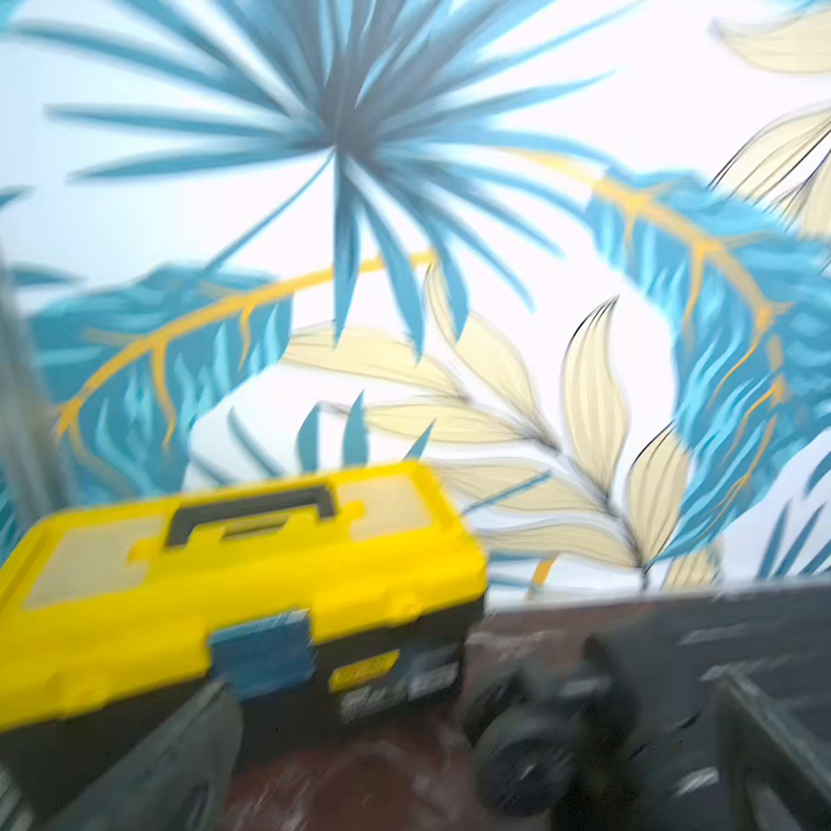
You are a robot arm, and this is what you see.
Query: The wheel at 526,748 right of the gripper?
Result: yes
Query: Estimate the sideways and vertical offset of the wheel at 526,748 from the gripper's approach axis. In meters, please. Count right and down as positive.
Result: [0.02, 0.14]
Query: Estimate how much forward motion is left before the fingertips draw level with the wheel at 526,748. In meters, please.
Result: 0.07
